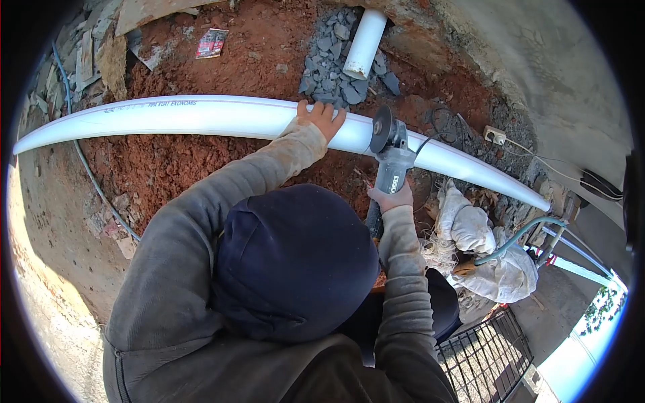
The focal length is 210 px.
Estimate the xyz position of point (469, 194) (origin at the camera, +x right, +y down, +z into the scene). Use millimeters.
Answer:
(610, -35, 717)

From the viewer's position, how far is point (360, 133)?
0.434 m

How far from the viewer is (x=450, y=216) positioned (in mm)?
561

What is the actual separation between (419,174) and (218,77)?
2.359 feet

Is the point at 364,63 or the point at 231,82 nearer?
the point at 231,82

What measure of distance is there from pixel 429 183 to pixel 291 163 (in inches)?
21.34

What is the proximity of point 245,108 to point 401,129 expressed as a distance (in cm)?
30.7

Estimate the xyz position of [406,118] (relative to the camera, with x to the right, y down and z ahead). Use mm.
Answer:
(289, -300, 650)

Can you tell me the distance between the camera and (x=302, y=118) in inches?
14.04

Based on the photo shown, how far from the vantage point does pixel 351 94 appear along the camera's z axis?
0.677m

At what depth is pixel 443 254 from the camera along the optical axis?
0.683 meters

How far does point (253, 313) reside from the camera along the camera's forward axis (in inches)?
5.97

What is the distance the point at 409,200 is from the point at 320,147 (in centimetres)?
21.1

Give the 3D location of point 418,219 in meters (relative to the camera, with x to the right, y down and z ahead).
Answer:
(0.351, 0.064, 0.722)

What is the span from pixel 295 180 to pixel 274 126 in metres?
0.250

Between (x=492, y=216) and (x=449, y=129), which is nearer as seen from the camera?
(x=449, y=129)

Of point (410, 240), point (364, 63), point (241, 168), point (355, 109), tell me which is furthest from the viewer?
point (355, 109)

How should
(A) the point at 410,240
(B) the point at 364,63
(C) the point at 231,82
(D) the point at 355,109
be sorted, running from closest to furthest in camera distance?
(A) the point at 410,240 → (C) the point at 231,82 → (B) the point at 364,63 → (D) the point at 355,109

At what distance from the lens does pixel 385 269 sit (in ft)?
1.363

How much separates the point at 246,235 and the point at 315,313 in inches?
3.57

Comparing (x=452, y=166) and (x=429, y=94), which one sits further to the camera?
(x=429, y=94)

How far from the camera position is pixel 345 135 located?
0.447 m

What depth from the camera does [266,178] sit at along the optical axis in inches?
11.71
